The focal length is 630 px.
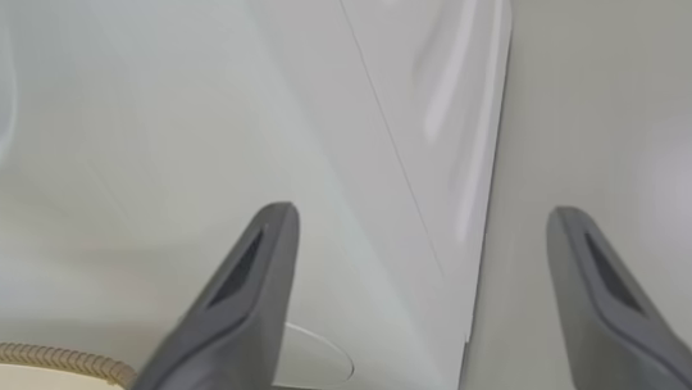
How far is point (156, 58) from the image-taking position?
0.209 m

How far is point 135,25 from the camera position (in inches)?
7.83

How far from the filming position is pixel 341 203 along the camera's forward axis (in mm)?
250

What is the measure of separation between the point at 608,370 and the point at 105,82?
0.198 metres

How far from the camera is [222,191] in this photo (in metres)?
0.264

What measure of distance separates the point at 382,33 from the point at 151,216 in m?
0.132

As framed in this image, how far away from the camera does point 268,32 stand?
0.191 metres

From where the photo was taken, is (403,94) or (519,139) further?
(519,139)

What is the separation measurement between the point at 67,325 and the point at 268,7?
1.065 ft

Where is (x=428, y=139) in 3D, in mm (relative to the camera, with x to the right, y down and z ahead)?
(45, -30, 340)

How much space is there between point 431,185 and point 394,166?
0.198 feet

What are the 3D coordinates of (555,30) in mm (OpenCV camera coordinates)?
(214, -168, 613)

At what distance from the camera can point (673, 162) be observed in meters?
0.468

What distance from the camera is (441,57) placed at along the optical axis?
36.7cm

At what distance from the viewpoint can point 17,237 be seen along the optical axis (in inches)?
13.56

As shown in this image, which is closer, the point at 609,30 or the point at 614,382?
the point at 614,382

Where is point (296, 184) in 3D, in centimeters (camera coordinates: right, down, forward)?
(-1.9, -0.4, 24.6)

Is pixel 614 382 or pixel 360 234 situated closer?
pixel 614 382

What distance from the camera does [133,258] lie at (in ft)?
1.088

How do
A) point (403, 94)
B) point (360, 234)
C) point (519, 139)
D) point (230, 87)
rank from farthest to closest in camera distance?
point (519, 139) → point (403, 94) → point (360, 234) → point (230, 87)

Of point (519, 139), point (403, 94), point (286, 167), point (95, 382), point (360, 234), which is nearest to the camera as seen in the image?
point (286, 167)

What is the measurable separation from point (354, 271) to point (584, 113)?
13.02 inches

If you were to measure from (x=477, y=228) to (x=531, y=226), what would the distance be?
57 mm
